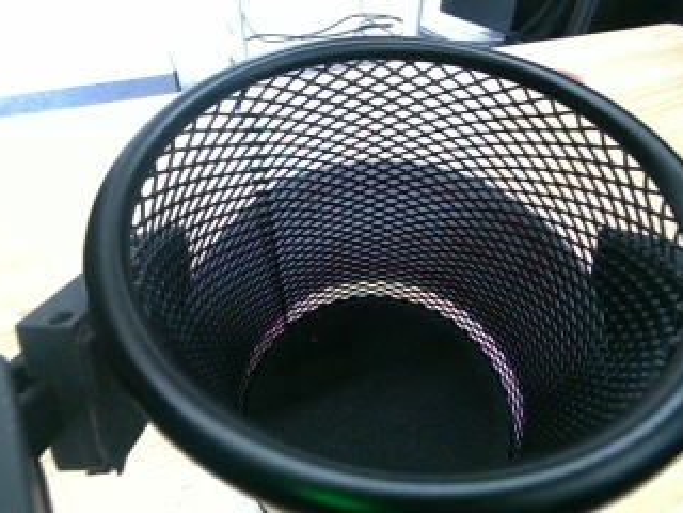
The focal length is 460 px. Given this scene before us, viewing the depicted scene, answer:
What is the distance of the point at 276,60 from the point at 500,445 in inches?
4.38

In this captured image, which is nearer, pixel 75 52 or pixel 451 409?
pixel 451 409

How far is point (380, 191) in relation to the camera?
0.443 ft

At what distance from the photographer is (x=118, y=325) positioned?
6.4cm

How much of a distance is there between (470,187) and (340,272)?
5.0cm

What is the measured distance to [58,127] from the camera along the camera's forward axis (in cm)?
35.0

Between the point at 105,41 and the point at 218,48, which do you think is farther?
the point at 218,48

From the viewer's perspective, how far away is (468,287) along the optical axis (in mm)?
144

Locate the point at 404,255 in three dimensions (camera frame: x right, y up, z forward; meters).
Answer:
(0.020, 0.000, 0.149)

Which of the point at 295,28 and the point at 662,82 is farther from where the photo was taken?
the point at 295,28

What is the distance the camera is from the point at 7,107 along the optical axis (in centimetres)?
146.7

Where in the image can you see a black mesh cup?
(410,281)

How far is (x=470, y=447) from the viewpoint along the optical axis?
119 mm

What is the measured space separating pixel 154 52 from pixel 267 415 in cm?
169.0

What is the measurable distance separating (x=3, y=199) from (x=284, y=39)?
1.956 meters

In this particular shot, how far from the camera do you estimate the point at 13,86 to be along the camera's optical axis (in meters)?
1.448

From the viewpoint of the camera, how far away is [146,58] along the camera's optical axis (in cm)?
154.1

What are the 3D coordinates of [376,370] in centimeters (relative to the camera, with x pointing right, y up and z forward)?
(1.1, -3.4, 13.9)
